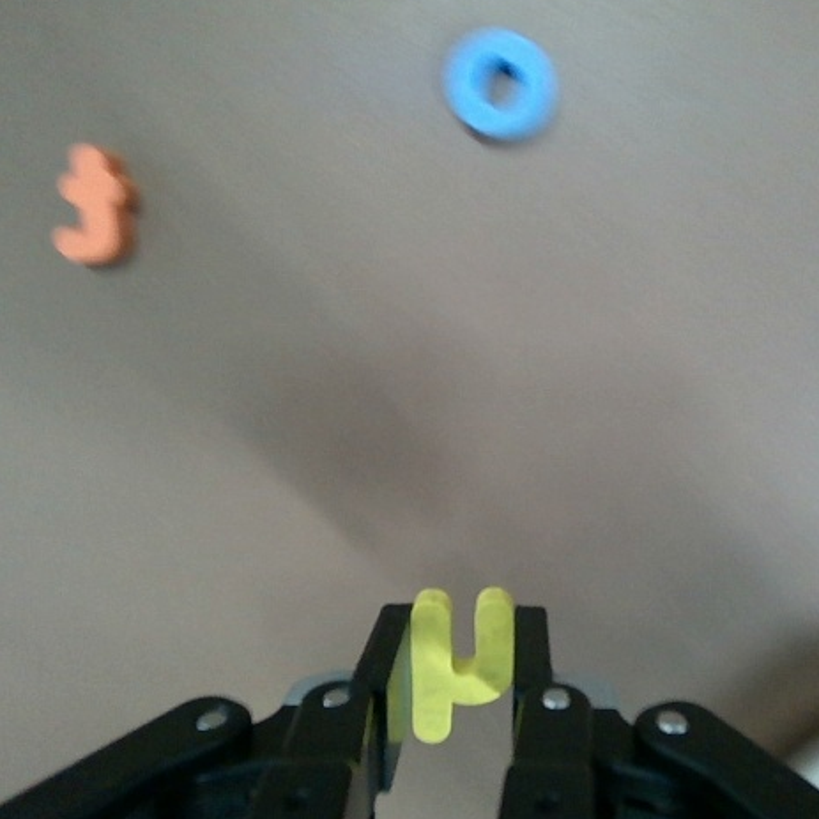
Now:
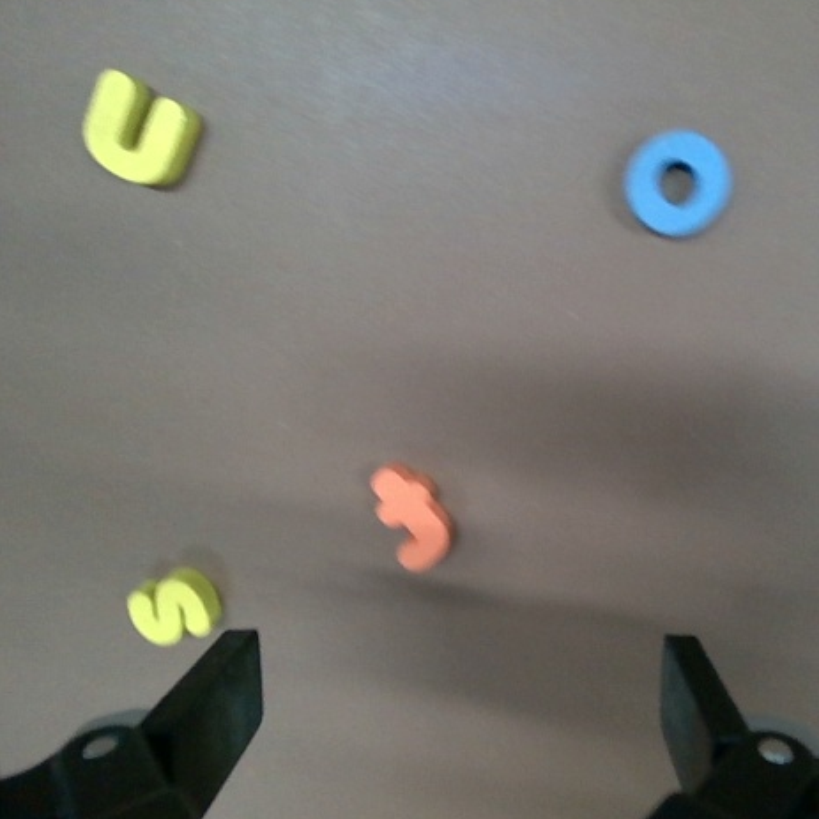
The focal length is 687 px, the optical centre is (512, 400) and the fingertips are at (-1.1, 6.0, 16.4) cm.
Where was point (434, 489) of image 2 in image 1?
[131, 199]
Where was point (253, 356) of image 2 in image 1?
out of view
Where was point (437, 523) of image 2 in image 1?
[113, 230]
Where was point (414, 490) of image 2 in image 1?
[109, 186]
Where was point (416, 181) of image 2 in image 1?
out of view
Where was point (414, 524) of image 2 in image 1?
[90, 215]
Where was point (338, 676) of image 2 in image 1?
out of view
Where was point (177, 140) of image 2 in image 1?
out of view
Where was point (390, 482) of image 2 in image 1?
[89, 161]
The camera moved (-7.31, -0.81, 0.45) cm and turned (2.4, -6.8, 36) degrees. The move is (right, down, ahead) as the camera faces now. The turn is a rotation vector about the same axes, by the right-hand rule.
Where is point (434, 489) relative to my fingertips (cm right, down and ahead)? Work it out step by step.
In image 1: (131, 199)
Lens distortion: small
Corrected for the turn = (131, 199) rotated by (-2.4, 6.8, -36) degrees = (195, 460)
Parallax in x = 195 - 434 = -239 px
Pixels from centre = 195 - 512 = -317 px
Depth = (focal length · move right - pixels from centre · move ahead) / parallax = (687 · (-7.31) - (-317) · 0.45) / (-239) = (-5021.97 - (-142.65)) / (-239) = -4879.32 / (-239) = 20.4 cm
Right of the camera = (x - centre x) · depth / focal length = (434 - 512) · 20.4 / 687 = -2.3 cm
Down from the camera = (y - centre y) · depth / focal length = (489 - 400) · 20.4 / 687 = 2.6 cm
From the fingertips = (right, down, depth) - fingertips = (-2.3, 2.6, 20.4) - (-1.1, 6.0, 16.4) = (-1.2, -3.4, 4.0) cm
Would the fingertips close on that exact spot? no
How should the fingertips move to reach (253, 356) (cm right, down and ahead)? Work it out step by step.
In image 1: out of view, so can't triangulate
Depth by eye ≈ 19.7 cm
Right of the camera = (x - centre x) · depth / focal length = (253 - 512) · 19.7 / 687 = -7.4 cm
Down from the camera = (y - centre y) · depth / focal length = (356 - 400) · 19.7 / 687 = -1.3 cm
From the fingertips = (right, down, depth) - fingertips = (-7.4, -1.3, 19.7) - (-1.1, 6.0, 16.4) = (-6.3, -7.3, 3.3) cm
Would the fingertips close on that exact spot? no
